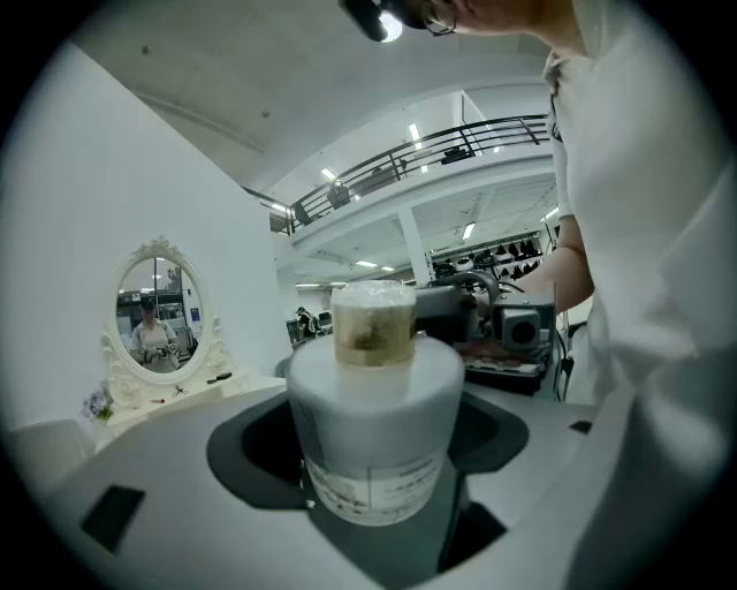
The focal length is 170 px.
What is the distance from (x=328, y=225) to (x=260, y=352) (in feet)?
9.13

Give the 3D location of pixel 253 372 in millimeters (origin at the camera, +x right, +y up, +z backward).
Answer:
(-698, -464, -882)

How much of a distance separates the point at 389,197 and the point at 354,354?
3.06 m

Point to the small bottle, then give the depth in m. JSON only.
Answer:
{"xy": [374, 414], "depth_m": 0.054}

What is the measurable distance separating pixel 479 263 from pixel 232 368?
300.6cm

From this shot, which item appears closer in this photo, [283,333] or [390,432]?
[390,432]

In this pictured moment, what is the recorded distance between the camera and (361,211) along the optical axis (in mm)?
2881

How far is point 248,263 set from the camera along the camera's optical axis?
1020 millimetres

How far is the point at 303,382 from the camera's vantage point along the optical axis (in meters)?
0.07

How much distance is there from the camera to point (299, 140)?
2928 mm

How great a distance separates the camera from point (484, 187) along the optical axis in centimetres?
223.0

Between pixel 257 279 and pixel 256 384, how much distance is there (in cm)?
68.2

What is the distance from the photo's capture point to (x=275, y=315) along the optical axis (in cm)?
116.2

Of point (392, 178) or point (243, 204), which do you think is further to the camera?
point (392, 178)

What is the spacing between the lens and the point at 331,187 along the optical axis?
3.21 metres

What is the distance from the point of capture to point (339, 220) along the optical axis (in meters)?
3.07

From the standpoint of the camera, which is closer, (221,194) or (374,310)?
(374,310)

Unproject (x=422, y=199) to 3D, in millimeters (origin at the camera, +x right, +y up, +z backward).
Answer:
(831, 1531, -2496)
